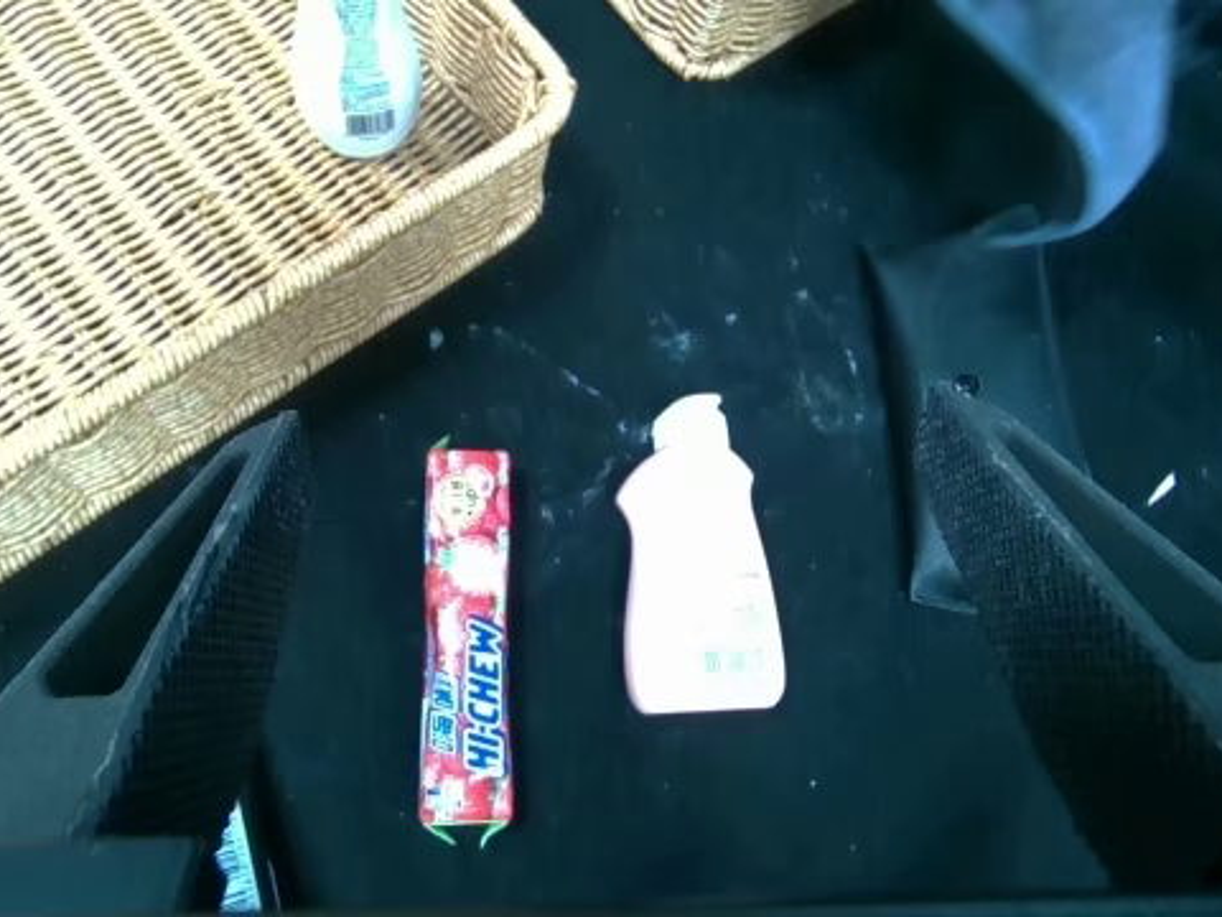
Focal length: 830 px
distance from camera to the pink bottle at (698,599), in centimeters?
28.1
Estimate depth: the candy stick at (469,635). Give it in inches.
10.9
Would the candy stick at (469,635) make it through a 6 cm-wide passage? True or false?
true
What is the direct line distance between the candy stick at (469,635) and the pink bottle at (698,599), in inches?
3.1
